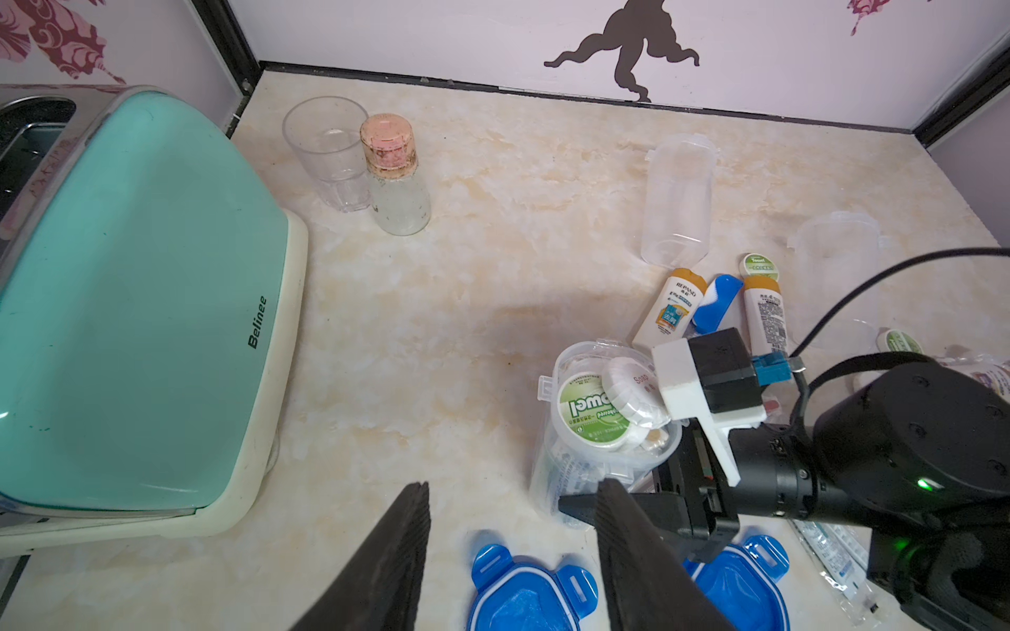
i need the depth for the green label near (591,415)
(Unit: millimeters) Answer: 199 mm
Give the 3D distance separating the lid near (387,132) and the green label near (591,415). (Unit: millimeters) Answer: 287 mm
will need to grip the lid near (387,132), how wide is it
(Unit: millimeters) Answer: 45 mm
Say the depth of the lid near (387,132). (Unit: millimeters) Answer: 324 mm
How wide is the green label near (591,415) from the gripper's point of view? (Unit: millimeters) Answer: 28 mm
